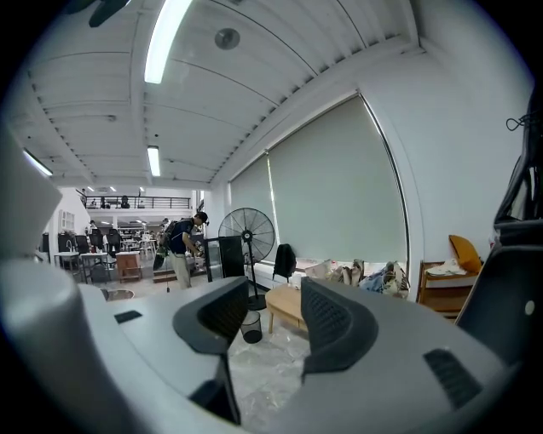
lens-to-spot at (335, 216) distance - 1.4 m
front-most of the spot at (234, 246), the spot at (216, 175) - the spot at (234, 246)
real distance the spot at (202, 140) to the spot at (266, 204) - 1.8 m
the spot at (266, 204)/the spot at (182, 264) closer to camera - the spot at (182, 264)
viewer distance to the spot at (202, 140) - 2.2 m
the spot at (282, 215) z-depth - 2.1 m
